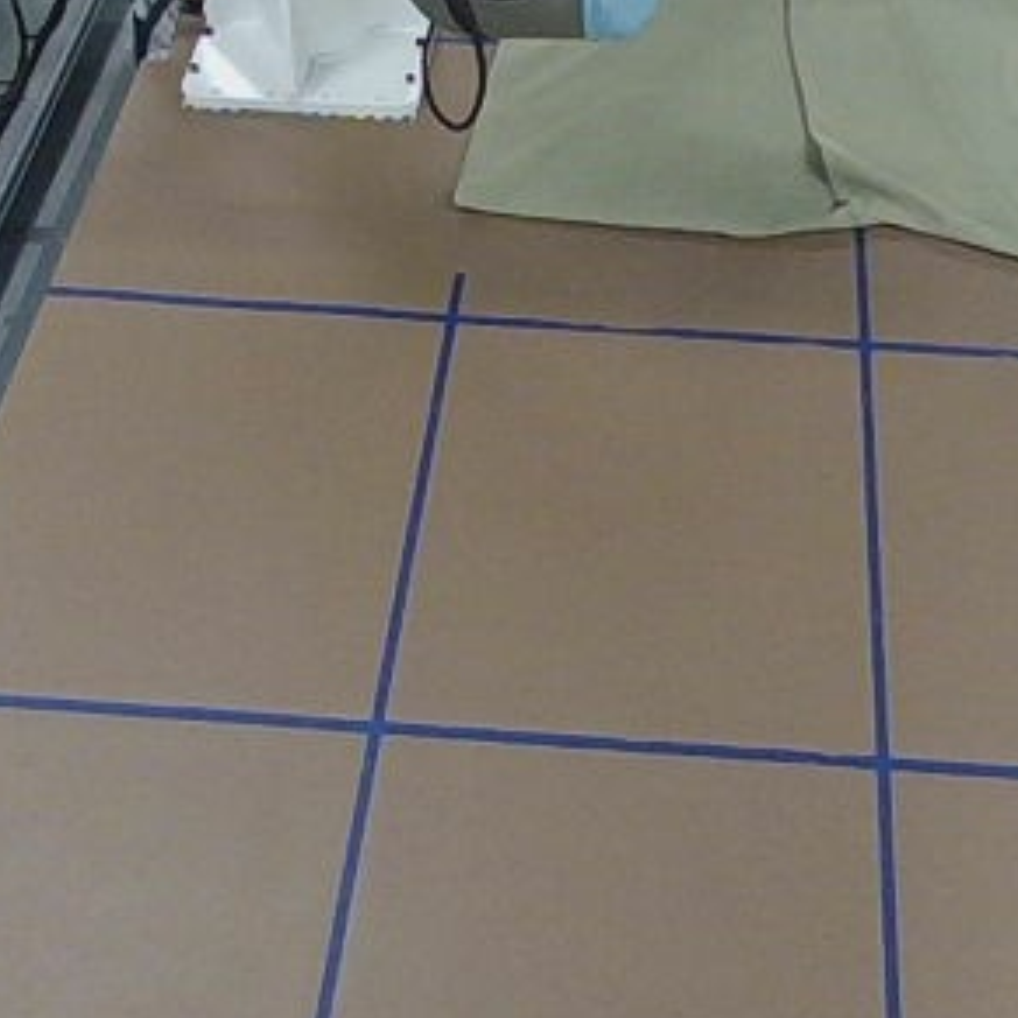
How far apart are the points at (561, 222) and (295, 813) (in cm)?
61.9
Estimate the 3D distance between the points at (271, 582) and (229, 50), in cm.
65.8
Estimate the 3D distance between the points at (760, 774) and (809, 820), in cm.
4.9
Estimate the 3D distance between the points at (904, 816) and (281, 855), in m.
0.47
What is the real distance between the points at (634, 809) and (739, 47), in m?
0.86
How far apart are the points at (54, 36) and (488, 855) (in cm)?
214.3
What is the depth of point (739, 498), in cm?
114.4
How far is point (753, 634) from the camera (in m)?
1.07
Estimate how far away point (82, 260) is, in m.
1.29
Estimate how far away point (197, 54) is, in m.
1.45
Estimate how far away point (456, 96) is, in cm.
143.5
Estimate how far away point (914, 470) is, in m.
1.16
